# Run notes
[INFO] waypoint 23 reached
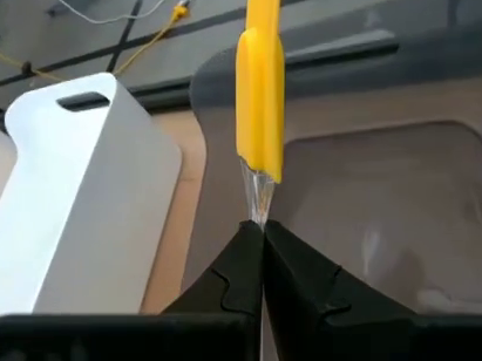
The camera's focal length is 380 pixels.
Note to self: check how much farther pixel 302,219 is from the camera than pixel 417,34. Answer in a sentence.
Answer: From the camera, pixel 302,219 is more distant than pixel 417,34 by 0.057 m.
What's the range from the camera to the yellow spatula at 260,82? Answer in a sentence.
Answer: The camera sees the yellow spatula at 260,82 at a depth of 0.105 m.
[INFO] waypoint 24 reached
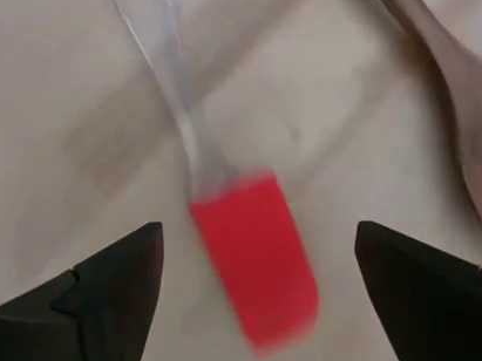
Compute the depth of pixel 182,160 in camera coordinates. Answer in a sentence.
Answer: The z-distance from the camera to pixel 182,160 is 0.139 m.
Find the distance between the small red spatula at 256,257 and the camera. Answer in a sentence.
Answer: Along the camera's viewing axis, the small red spatula at 256,257 is 0.139 m out.
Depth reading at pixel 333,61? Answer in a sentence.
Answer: Pixel 333,61 has a depth from the camera of 0.148 m.
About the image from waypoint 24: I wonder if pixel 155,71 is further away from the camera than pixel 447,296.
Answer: yes
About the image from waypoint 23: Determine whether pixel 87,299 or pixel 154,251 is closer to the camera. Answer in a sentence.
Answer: Out of pixel 87,299 and pixel 154,251, closest to the camera is pixel 87,299.
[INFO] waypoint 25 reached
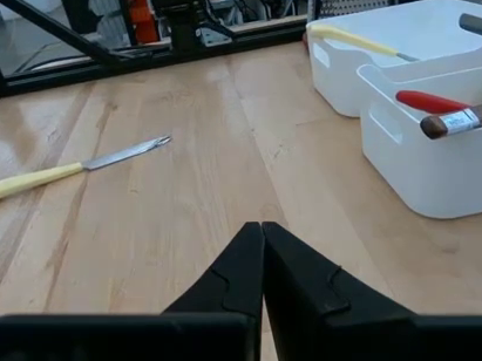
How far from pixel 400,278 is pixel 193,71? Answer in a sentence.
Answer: The distance of pixel 193,71 from pixel 400,278 is about 0.505 m.
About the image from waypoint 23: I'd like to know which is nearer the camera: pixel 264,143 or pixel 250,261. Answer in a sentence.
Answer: Comparing pixel 264,143 with pixel 250,261, the nearer to the camera is pixel 250,261.
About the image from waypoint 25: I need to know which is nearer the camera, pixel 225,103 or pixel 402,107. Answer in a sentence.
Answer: Looking at pixel 225,103 and pixel 402,107, the camera sits closer to pixel 402,107.
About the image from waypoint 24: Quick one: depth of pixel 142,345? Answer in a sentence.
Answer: Looking through the camera, pixel 142,345 is about 0.087 m away.
